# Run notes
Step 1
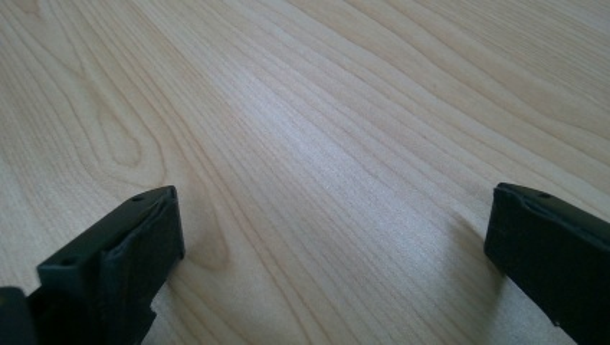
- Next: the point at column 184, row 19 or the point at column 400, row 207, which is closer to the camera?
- the point at column 400, row 207
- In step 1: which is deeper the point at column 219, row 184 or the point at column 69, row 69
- the point at column 69, row 69
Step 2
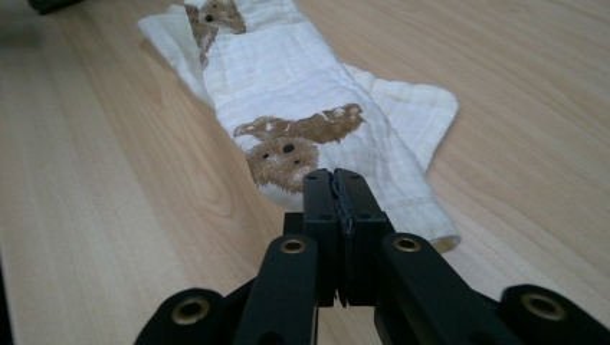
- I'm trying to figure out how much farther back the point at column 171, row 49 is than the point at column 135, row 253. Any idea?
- 0.083 m
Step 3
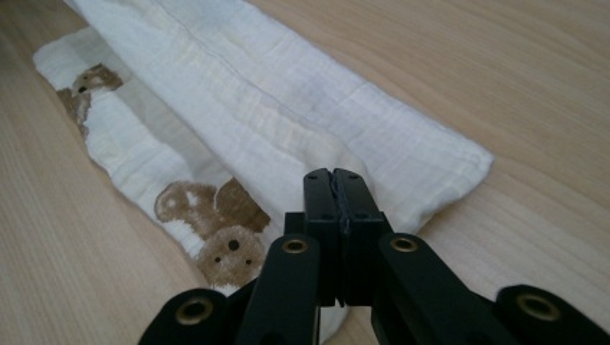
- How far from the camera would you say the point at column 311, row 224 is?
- 0.077 m
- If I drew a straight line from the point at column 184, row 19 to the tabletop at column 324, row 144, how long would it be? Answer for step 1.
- 0.093 m
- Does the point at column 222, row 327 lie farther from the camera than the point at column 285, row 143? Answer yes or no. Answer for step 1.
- no
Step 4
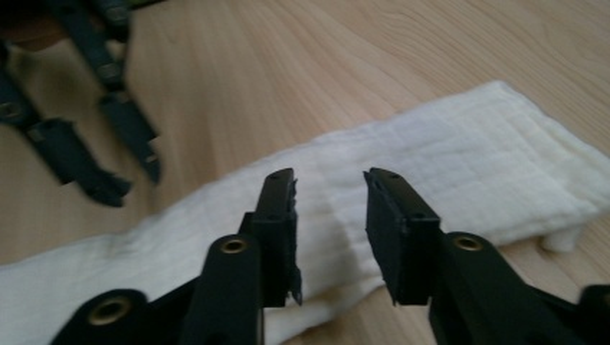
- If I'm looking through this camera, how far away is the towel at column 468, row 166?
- 0.147 m
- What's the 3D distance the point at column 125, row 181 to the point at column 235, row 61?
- 0.118 m
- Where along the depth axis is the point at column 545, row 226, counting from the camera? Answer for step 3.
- 0.140 m
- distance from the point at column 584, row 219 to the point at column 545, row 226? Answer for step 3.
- 0.018 m
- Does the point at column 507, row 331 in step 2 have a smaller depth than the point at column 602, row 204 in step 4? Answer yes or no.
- yes
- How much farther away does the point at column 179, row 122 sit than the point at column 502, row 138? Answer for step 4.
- 0.036 m
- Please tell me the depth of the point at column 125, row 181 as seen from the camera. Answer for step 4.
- 0.132 m
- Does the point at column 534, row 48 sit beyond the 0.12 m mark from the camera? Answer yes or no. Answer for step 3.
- yes
